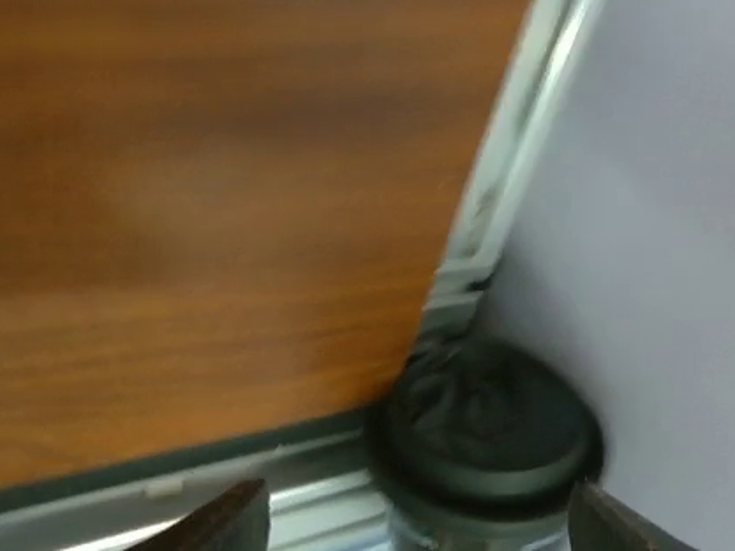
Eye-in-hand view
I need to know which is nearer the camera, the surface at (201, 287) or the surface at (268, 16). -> The surface at (268, 16), by the look of it.
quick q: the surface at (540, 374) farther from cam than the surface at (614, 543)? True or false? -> True
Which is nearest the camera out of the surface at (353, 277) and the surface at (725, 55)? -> The surface at (725, 55).
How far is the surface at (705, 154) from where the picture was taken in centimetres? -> Close to 20.4 cm.
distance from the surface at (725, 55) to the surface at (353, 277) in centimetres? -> Straight line: 12.8 cm.
